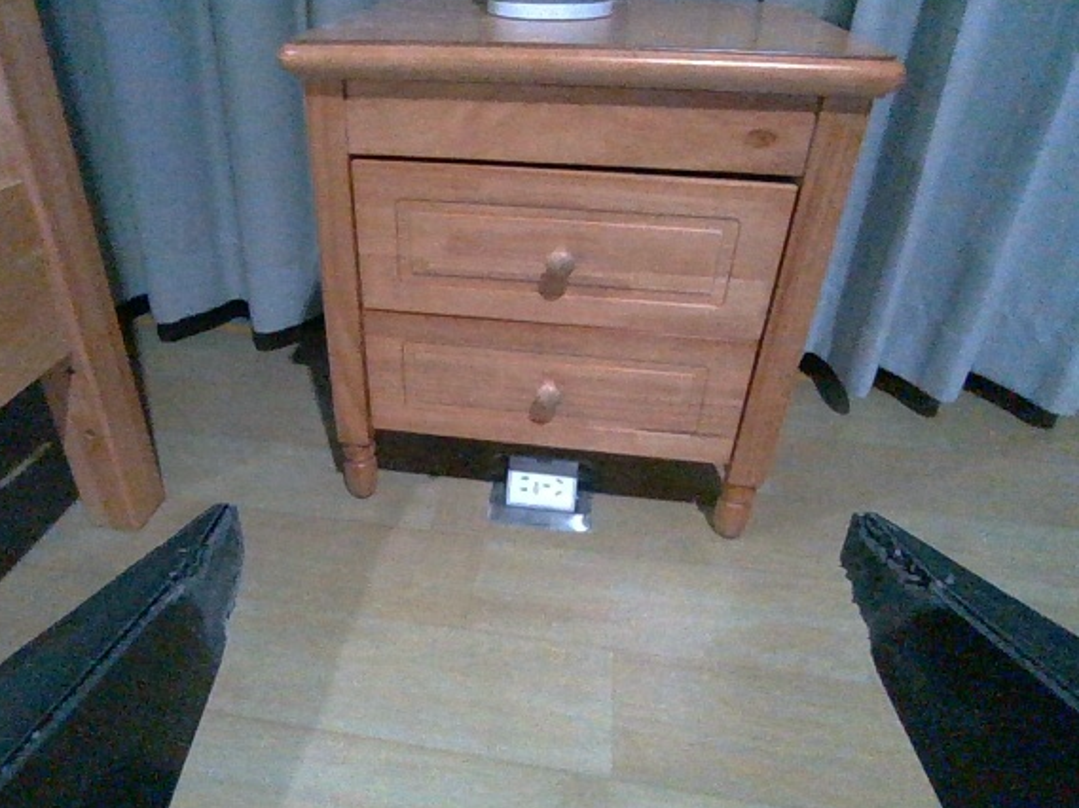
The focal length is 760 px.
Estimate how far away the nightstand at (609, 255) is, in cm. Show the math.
True size: about 42.9 cm
Edge pixels: (320, 224), (819, 279)
Size in the image = sqrt((819 - 320)^2 + (279 - 224)^2) = 502 px
Depth = focal length * true size / size in the image = 760 * 42.9 / 502 = 64.9 cm
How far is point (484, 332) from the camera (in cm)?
71.8
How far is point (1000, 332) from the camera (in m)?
0.973
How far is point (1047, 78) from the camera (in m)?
0.781
